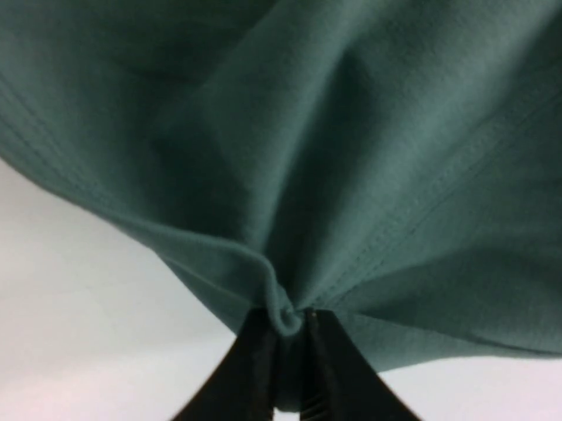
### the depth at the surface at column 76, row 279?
~15.1 cm

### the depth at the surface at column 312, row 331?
~10.2 cm

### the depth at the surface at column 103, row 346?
~16.1 cm

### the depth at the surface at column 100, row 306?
~15.5 cm

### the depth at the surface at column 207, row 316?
~15.9 cm

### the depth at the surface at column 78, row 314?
~15.6 cm

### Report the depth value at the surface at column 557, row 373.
~18.4 cm

